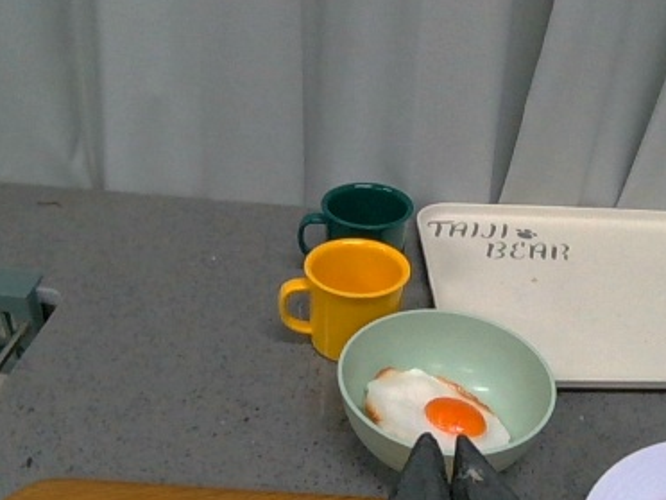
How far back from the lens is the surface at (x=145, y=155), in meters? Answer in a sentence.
Measured from the camera, the surface at (x=145, y=155) is 0.741 meters away.
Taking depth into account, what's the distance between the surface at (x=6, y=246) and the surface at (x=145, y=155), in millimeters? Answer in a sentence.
The surface at (x=6, y=246) and the surface at (x=145, y=155) are 161 millimeters apart.
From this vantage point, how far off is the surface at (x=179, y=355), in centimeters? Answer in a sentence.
In camera coordinates, the surface at (x=179, y=355) has a depth of 52.7 centimeters.
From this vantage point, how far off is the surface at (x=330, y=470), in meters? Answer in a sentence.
The surface at (x=330, y=470) lies at roughly 0.431 meters from the camera.
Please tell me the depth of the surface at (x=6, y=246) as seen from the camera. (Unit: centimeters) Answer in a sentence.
The camera is separated from the surface at (x=6, y=246) by 66.5 centimeters.
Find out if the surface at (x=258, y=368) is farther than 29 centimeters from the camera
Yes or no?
yes
